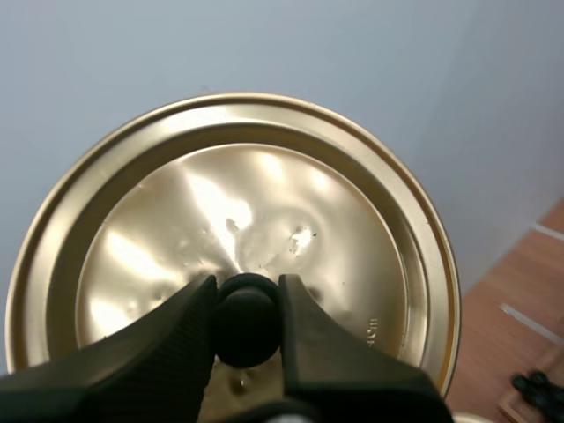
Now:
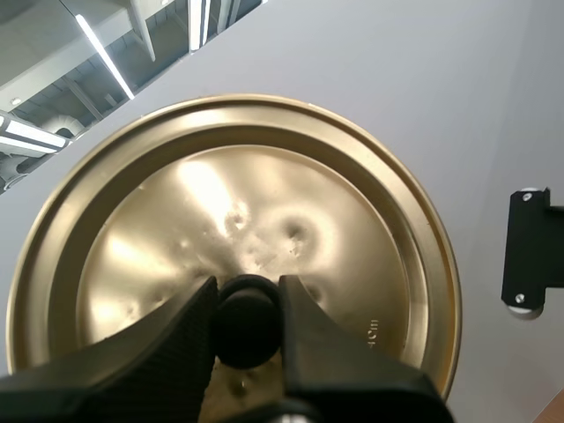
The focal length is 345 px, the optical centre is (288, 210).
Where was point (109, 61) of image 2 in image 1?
out of view
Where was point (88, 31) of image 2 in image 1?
out of view
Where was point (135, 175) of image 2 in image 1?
moved
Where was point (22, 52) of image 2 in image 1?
out of view
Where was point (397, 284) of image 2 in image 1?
moved
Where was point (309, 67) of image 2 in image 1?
out of view
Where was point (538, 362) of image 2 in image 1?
[463, 254]
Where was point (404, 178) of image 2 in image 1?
moved
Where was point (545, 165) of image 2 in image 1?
[528, 20]
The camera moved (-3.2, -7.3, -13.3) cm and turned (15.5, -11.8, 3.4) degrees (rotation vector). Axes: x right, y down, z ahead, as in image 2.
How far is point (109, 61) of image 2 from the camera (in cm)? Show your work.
Match in image 1: out of view, so can't triangulate
Depth ≈ 272.3 cm
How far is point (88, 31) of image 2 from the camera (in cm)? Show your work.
Match in image 1: out of view, so can't triangulate
Depth ≈ 236.8 cm
